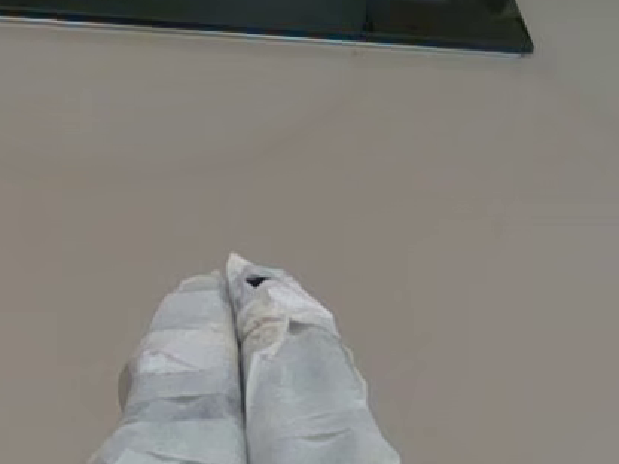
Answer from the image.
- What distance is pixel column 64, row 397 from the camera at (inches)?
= 9.7
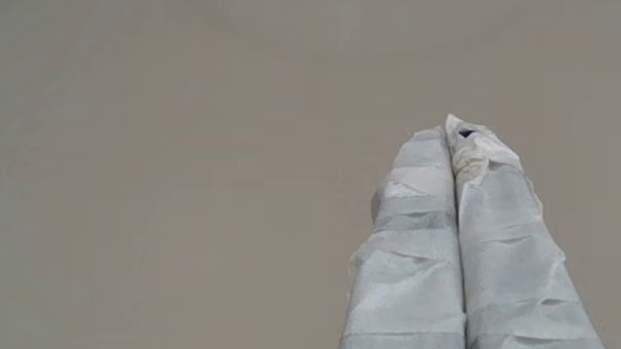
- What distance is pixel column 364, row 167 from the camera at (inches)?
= 10.7
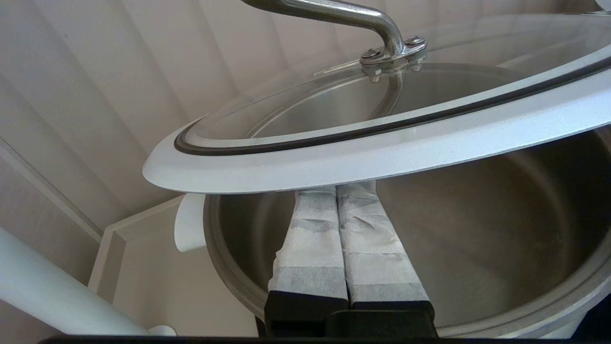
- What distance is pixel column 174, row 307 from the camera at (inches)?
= 12.8
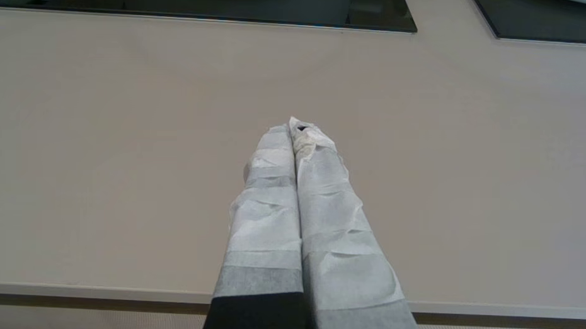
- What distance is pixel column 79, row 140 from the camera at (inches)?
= 10.3
